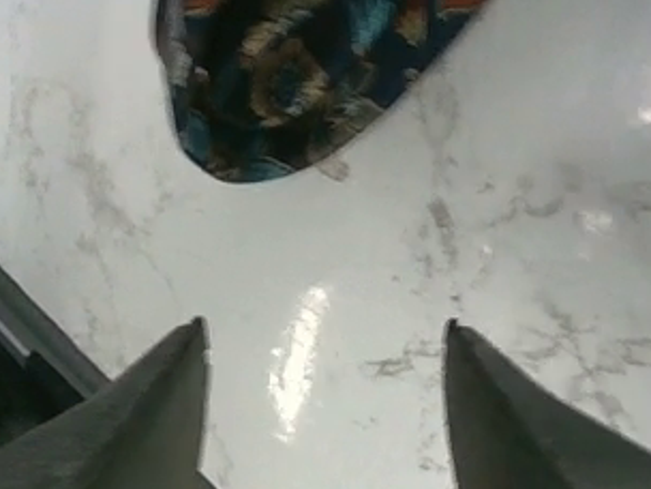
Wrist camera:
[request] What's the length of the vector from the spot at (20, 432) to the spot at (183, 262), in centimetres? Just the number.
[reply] 15.3
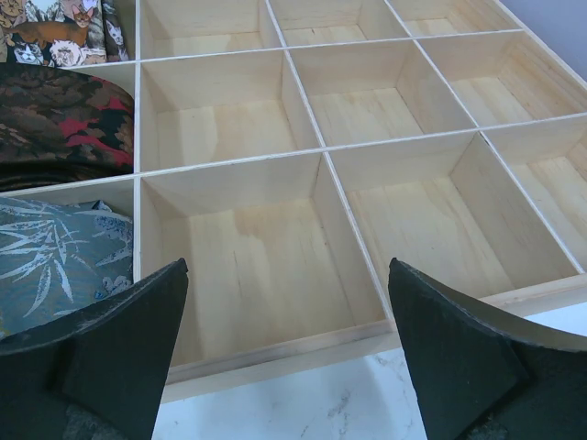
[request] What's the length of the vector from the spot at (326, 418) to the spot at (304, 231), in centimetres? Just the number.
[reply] 11.1
